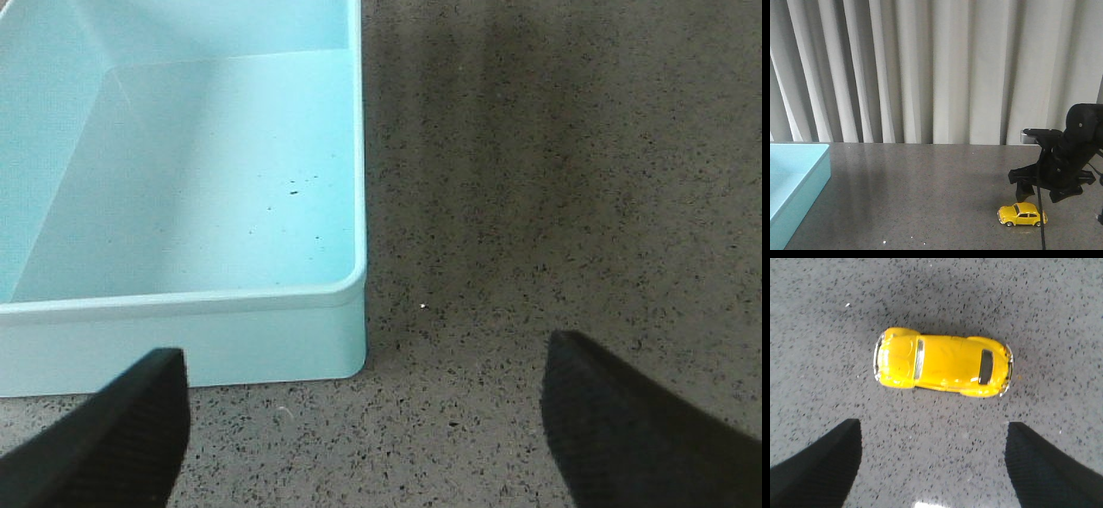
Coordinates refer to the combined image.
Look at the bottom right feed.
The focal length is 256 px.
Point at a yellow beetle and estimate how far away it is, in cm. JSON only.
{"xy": [945, 364], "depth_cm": 18.3}
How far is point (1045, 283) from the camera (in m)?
0.215
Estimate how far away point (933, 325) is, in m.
0.222
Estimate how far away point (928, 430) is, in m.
0.222
